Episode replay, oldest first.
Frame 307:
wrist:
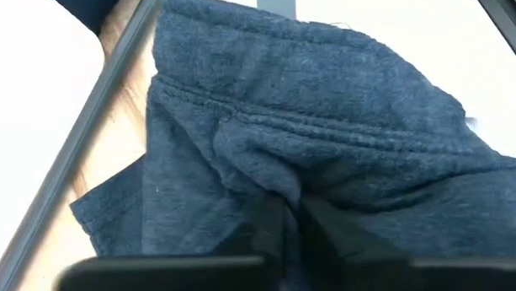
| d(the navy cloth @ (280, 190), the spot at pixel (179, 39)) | 7.3 cm. |
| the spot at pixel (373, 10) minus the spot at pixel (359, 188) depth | 3.9 cm. |
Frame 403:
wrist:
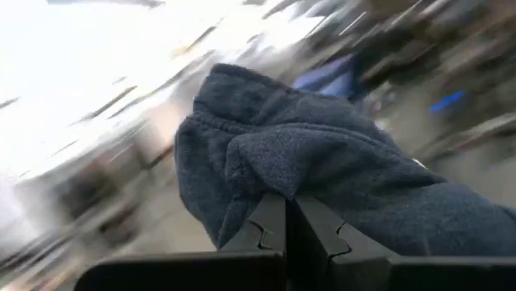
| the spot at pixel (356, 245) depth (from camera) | 6.1 cm. |
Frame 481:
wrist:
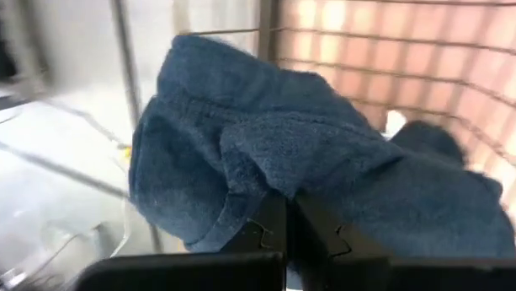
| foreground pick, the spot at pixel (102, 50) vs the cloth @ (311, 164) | The cloth @ (311, 164). |
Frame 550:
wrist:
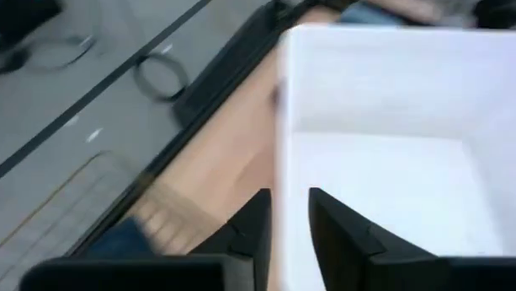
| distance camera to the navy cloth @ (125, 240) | 39.9 cm. |
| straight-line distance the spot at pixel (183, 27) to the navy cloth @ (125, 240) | 197.2 cm. |
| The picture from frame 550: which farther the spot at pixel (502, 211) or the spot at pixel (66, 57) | The spot at pixel (66, 57). |
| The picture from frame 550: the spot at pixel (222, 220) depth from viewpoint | 43.6 cm. |
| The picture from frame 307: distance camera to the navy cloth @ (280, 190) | 10.0 cm. |
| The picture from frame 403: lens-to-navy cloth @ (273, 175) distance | 10.2 cm. |
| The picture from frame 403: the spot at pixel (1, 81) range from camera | 261.9 cm. |
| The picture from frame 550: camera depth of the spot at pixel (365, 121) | 46.3 cm. |
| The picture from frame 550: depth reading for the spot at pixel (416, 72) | 37.2 cm. |
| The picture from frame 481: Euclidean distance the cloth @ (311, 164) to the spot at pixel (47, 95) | 247.5 cm. |
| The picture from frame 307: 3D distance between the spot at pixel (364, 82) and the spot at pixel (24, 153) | 17.6 cm. |
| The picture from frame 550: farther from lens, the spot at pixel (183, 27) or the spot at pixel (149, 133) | The spot at pixel (183, 27). |
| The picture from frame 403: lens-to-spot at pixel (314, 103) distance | 11.8 cm. |
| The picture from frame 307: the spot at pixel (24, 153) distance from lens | 14.8 cm. |
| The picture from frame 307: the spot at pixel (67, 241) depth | 15.5 cm. |
